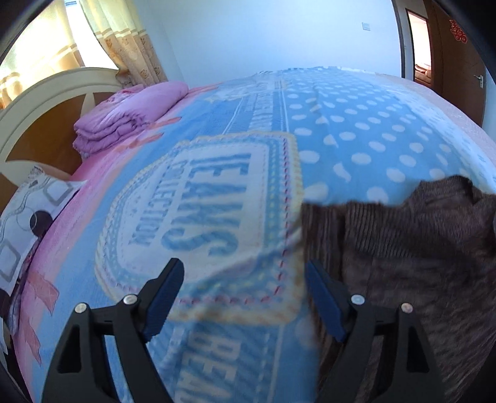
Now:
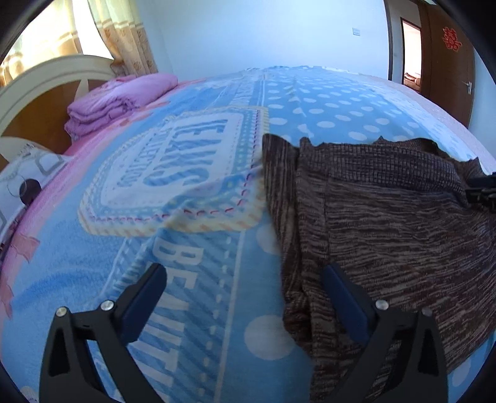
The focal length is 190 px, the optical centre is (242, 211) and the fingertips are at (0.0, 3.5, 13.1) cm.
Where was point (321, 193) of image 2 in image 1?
[365, 280]
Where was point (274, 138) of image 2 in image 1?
[315, 209]
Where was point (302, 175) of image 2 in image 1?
[349, 262]
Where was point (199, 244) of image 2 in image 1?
[235, 336]
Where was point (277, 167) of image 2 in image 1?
[320, 251]
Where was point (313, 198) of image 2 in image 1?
[358, 289]
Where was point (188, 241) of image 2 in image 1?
[224, 331]
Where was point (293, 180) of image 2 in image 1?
[338, 270]
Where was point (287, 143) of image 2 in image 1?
[330, 212]
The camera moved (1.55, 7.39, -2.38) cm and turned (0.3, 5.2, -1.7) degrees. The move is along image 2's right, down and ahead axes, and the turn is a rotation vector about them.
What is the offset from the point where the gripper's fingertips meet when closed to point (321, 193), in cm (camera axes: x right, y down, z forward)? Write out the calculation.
In image 1: (365, 280)
Lens distortion: too large to triangulate
Depth ≈ 14.8 cm
Right of the camera ≈ 6.6 cm
Down from the camera ≈ -1.5 cm
From the fingertips = (right, down, depth) - fingertips = (6.6, -1.5, 14.8) - (0.0, 3.5, 13.1) = (6.6, -5.0, 1.7) cm
If I closed now, would that point be between the fingertips? no
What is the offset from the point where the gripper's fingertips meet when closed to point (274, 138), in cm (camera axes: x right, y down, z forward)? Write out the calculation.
In image 1: (315, 209)
Lens distortion: small
Without the rotation = (315, 209) rotated by (-0.3, -5.2, 1.7) degrees = (296, 212)
Shift in y = 212 - 138 = 74 px
Pixels from centre = 212 - 211 = 1 px
Depth = (focal length * move down - pixels from centre * move ahead) / shift = (190 * 7.39 - 1 * (-2.38)) / 74 = (1404.1 - (-2.38)) / 74 = 1406.48 / 74 = 19.0 cm
Right of the camera ≈ 3.4 cm
Down from the camera ≈ -7.8 cm
From the fingertips = (right, down, depth) - fingertips = (3.4, -7.8, 19.0) - (0.0, 3.5, 13.1) = (3.4, -11.3, 5.9) cm
If I closed now, would that point be between the fingertips? no
